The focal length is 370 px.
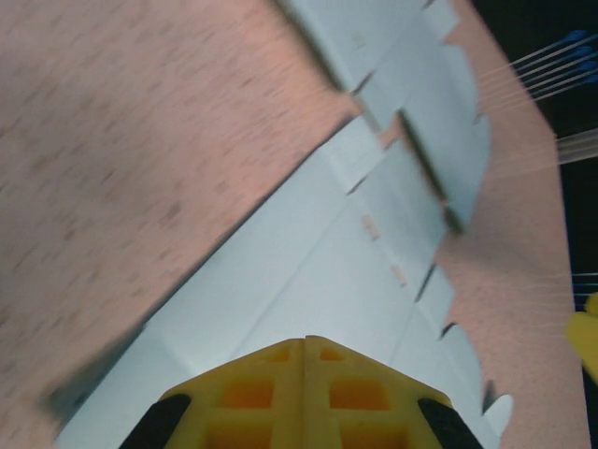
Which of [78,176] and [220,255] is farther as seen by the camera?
[220,255]

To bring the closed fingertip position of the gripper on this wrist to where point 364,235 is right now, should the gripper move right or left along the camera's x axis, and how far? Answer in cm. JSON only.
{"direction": "right", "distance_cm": 4.3}

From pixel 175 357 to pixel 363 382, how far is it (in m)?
0.103

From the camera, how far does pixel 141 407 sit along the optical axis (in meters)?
0.136

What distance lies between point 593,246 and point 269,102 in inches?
28.88

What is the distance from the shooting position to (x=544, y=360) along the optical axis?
461mm

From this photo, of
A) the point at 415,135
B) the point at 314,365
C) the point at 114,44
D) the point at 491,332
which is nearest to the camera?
the point at 314,365

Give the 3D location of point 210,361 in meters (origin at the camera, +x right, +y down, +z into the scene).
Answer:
(-0.038, 0.060, 0.158)

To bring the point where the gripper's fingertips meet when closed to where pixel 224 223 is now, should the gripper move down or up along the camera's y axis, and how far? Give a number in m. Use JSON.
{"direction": "up", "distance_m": 0.035}

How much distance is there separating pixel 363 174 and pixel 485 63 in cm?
35.6

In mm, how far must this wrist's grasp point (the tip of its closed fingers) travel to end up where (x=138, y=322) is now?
79

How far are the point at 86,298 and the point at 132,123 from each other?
72 mm

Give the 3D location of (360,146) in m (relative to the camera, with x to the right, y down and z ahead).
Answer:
(0.043, -0.055, 0.258)

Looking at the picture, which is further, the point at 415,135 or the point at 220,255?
the point at 415,135

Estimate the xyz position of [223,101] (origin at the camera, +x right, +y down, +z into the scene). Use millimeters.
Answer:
(-38, -62, 184)

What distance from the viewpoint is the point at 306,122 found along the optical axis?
22.4cm

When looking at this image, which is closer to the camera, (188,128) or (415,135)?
(188,128)

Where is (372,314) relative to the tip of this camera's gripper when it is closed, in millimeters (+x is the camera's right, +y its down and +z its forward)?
(47, 25, 146)

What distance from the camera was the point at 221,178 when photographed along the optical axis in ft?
0.578

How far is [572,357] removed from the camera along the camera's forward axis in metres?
0.556

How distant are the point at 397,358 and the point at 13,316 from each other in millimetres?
218

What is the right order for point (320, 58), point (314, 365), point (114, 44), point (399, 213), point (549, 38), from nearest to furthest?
point (314, 365)
point (114, 44)
point (320, 58)
point (399, 213)
point (549, 38)

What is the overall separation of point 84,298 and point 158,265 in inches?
1.15

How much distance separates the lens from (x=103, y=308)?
0.133 metres

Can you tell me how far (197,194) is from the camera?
0.545 ft

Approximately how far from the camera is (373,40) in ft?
0.956

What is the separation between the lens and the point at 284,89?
8.46 inches
